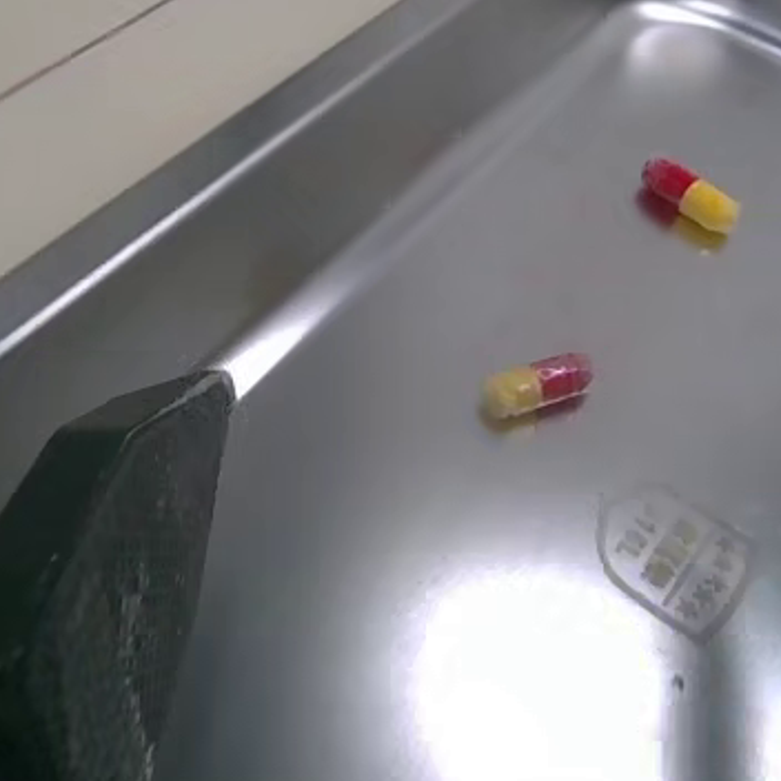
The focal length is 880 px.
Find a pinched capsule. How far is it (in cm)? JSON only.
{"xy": [542, 382], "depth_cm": 14.1}
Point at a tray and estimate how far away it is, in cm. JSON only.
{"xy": [424, 664], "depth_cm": 11.8}
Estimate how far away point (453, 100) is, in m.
0.18
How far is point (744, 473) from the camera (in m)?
0.14
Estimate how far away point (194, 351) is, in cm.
13.9
